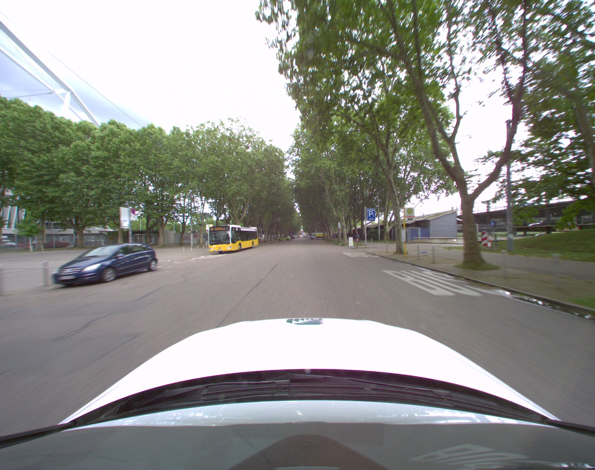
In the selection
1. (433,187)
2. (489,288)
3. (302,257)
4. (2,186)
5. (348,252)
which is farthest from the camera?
(2,186)

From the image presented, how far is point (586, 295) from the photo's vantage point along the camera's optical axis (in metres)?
5.06

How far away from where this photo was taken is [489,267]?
29.4ft

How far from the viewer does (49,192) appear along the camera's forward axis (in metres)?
33.0

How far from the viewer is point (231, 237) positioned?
23.4m

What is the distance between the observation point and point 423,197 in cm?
4223

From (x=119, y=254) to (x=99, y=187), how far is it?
32997mm

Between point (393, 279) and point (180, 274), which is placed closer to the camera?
point (393, 279)

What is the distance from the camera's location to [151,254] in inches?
474

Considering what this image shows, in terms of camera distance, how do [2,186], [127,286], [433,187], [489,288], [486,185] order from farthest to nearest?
[2,186]
[433,187]
[486,185]
[127,286]
[489,288]

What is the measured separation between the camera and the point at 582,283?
6.41 m

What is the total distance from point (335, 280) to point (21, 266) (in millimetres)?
22585

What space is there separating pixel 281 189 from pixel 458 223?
32.2 m

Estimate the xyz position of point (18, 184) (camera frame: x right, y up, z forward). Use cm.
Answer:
(-4839, 832, 3811)

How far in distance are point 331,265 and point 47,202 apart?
48.0 meters

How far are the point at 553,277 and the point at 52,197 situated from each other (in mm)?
52322

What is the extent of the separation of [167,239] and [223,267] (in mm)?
49285

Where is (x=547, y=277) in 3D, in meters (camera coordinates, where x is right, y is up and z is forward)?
(8.06, -1.41, 7.29)

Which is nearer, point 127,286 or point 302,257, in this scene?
point 127,286

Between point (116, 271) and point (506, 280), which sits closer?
point (506, 280)

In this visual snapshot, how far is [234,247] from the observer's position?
23604mm

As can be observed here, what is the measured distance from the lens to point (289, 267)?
411 inches

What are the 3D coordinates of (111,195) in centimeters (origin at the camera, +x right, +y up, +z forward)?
(-2947, 590, 3458)
